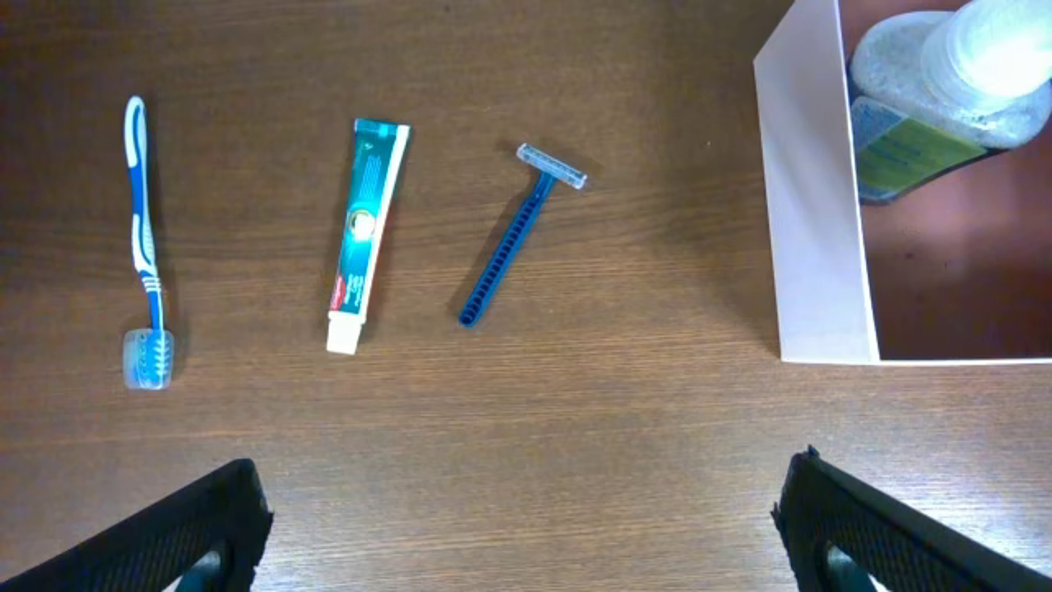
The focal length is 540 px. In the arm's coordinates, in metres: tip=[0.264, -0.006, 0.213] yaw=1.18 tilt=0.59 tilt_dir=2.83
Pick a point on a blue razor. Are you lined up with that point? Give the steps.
Blue razor: at (556, 171)
Going straight down, the gripper lands at: (545, 404)
Error right in the image ≈ 0.007 m
Error up in the image ≈ 0.138 m
Image right, in the arm's axes = (cos(yaw), sin(yaw)) = (cos(1.18), sin(1.18)) = (0.381, 0.925)
Image up, in the arm's axes = (-sin(yaw), cos(yaw)) = (-0.925, 0.381)
Move = error right * image right + error up * image up = 0.007 * (0.381, 0.925) + 0.138 * (-0.925, 0.381) = (-0.125, 0.059) m
Goal = tip + move = (0.264, -0.006) + (-0.125, 0.059) = (0.139, 0.053) m
Length of the move = sqrt((-0.125)^2 + 0.059^2) = 0.138 m
Lined up (within 0.02 m)? 0.138 >= 0.02, so no
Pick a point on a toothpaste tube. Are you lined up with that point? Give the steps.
Toothpaste tube: at (382, 138)
Going straight down, the gripper lands at: (545, 404)
Error right in the image ≈ -0.102 m
Error up in the image ≈ 0.163 m
Image right, in the arm's axes = (cos(yaw), sin(yaw)) = (cos(1.18), sin(1.18)) = (0.381, 0.925)
Image up, in the arm's axes = (-sin(yaw), cos(yaw)) = (-0.925, 0.381)
Move = error right * image right + error up * image up = -0.102 * (0.381, 0.925) + 0.163 * (-0.925, 0.381) = (-0.190, -0.032) m
Goal = tip + move = (0.264, -0.006) + (-0.190, -0.032) = (0.074, -0.038) m
Length of the move = sqrt((-0.190)^2 + (-0.032)^2) = 0.193 m
Lined up (within 0.02 m)? 0.193 >= 0.02, so no
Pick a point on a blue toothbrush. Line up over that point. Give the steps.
Blue toothbrush: at (148, 342)
Going straight down, the gripper lands at: (545, 404)
Error right in the image ≈ -0.238 m
Error up in the image ≈ 0.035 m
Image right, in the arm's axes = (cos(yaw), sin(yaw)) = (cos(1.18), sin(1.18)) = (0.381, 0.925)
Image up, in the arm's axes = (-sin(yaw), cos(yaw)) = (-0.925, 0.381)
Move = error right * image right + error up * image up = -0.238 * (0.381, 0.925) + 0.035 * (-0.925, 0.381) = (-0.123, -0.207) m
Goal = tip + move = (0.264, -0.006) + (-0.123, -0.207) = (0.141, -0.213) m
Length of the move = sqrt((-0.123)^2 + (-0.207)^2) = 0.241 m
Lined up before moving (within 0.02 m)? 0.241 >= 0.02, so no
